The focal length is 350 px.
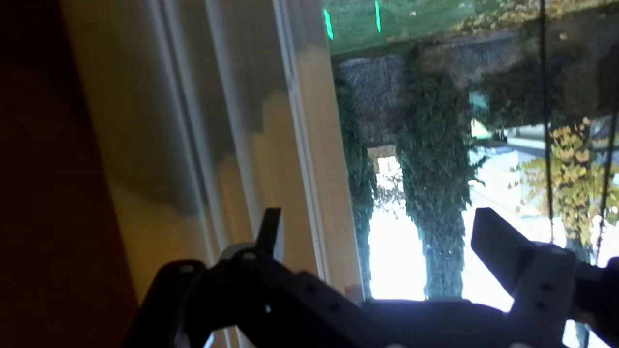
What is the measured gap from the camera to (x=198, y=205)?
0.18 m

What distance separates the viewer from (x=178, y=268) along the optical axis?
0.348 ft

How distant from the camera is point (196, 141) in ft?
0.58

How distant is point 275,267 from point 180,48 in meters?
0.12

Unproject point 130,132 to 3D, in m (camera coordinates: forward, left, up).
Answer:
(0.163, 0.083, 0.020)

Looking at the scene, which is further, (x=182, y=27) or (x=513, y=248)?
(x=182, y=27)

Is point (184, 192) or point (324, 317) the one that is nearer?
point (324, 317)

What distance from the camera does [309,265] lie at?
21.7 centimetres

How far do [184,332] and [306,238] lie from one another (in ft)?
0.44

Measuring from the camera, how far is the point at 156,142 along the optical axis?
0.543ft

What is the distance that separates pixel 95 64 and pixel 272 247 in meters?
0.12

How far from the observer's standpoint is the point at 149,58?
0.16m

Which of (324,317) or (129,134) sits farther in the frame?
(129,134)

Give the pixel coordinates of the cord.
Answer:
[547,120]

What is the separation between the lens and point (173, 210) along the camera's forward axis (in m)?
0.17

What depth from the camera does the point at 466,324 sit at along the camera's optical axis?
87 mm

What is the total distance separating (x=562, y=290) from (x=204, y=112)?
161 millimetres

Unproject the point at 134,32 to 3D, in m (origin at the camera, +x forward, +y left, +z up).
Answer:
(0.158, 0.079, 0.064)
